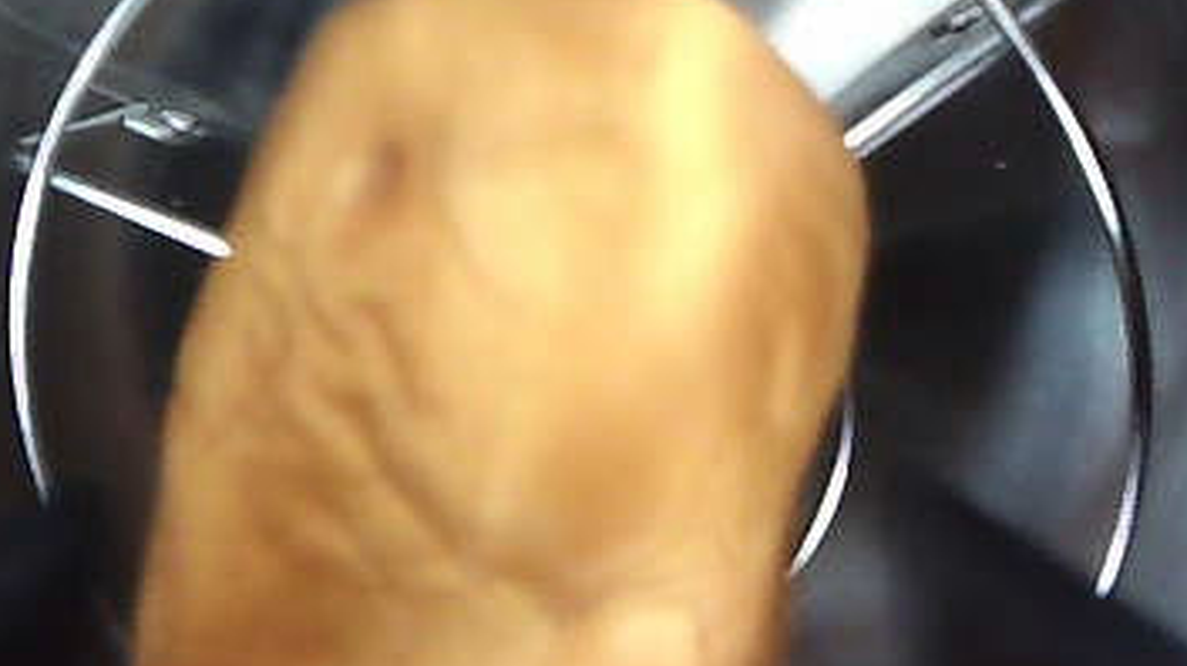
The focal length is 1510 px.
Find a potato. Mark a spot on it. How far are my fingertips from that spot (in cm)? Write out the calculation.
Where the fingertips would meet: pixel (506, 527), depth ≈ 12.3 cm
Potato: pixel (516, 361), depth ≈ 9.5 cm
Ahead = object depth − fingertip depth = 9.5 − 12.3 = -2.8 cm
Right of the fingertips ≈ 0.0 cm
Down from the fingertips ≈ -1.7 cm
Distance = √(ahead² + right² + down²) = √((-2.8)² + 0.0² + (-1.7)²) = 3.3 cm
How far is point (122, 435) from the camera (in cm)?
15.5
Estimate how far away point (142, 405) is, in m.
0.155
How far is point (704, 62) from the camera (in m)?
0.100
